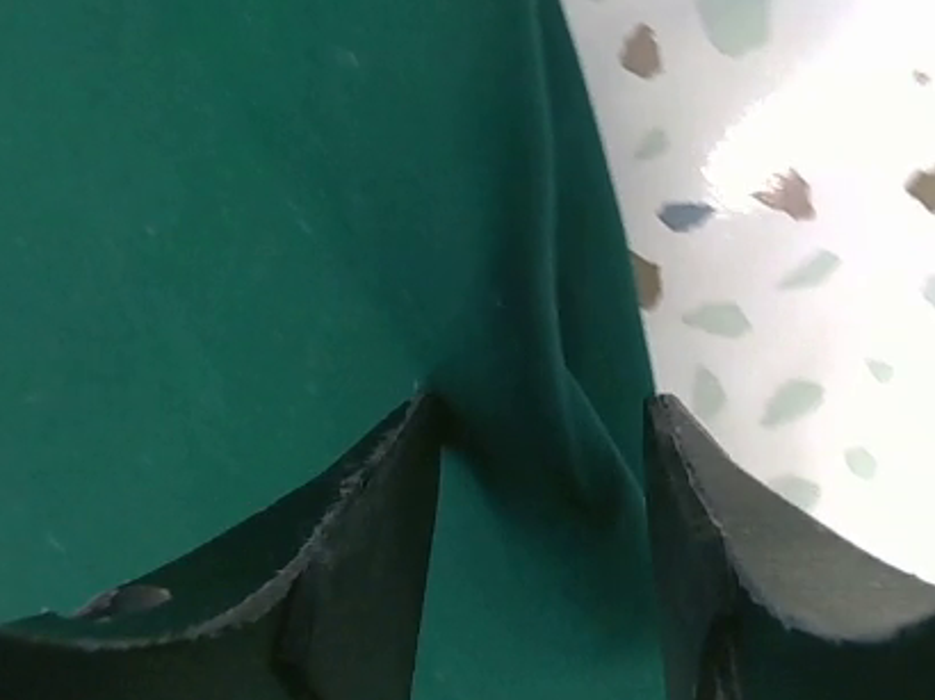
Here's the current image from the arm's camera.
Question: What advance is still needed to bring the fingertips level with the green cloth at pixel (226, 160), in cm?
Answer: 6.7

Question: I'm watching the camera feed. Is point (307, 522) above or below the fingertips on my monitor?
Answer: below

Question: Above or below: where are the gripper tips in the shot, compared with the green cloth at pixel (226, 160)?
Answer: below

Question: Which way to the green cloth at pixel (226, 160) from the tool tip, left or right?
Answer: left

